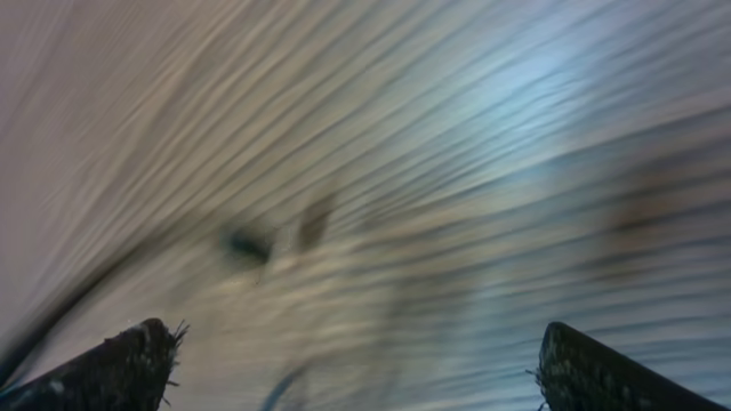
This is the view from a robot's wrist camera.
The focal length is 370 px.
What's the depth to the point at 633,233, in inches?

about 4.6 inches

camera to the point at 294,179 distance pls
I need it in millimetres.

about 182 millimetres

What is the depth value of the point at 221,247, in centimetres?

about 21.7 centimetres

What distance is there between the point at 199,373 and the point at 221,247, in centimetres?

about 10.0 centimetres

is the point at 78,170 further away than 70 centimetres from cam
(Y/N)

N

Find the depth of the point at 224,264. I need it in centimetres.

about 21.8 centimetres

